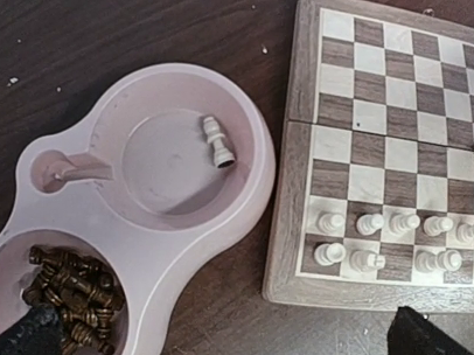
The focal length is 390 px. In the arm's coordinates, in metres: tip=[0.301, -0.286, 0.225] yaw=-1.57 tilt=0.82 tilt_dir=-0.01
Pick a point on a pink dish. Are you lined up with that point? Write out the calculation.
Pink dish: at (176, 72)
Going straight down, the gripper lands at: (223, 304)
Gap right in the image ≈ -0.037 m
Gap up in the image ≈ 0.173 m
Image right, in the arm's axes = (cos(yaw), sin(yaw)) = (cos(-1.57), sin(-1.57)) = (0.001, -1.000)
Image up, in the arm's axes = (-sin(yaw), cos(yaw)) = (1.000, 0.001)
Move = gap right × image right + gap up × image up = -0.037 × (0.001, -1.000) + 0.173 × (1.000, 0.001) = (0.173, 0.037) m
Target = tip + move = (0.301, -0.286) + (0.173, 0.037) = (0.474, -0.249) m
Distance to move = √(0.173² + 0.037²) = 0.177 m
Lined up (within 0.02 m)? 0.177 ≥ 0.02, so no
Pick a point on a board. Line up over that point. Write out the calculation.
Board: at (388, 72)
Going straight down, the gripper lands at: (223, 304)
Gap right in the image ≈ 0.149 m
Gap up in the image ≈ 0.191 m
Image right, in the arm's axes = (cos(yaw), sin(yaw)) = (cos(-1.57), sin(-1.57)) = (0.001, -1.000)
Image up, in the arm's axes = (-sin(yaw), cos(yaw)) = (1.000, 0.001)
Move = gap right × image right + gap up × image up = 0.149 × (0.001, -1.000) + 0.191 × (1.000, 0.001) = (0.191, -0.149) m
Target = tip + move = (0.301, -0.286) + (0.191, -0.149) = (0.492, -0.435) m
Distance to move = √(0.191² + (-0.149)²) = 0.242 m
Lined up already (within 0.02 m)? 0.242 ≥ 0.02, so no
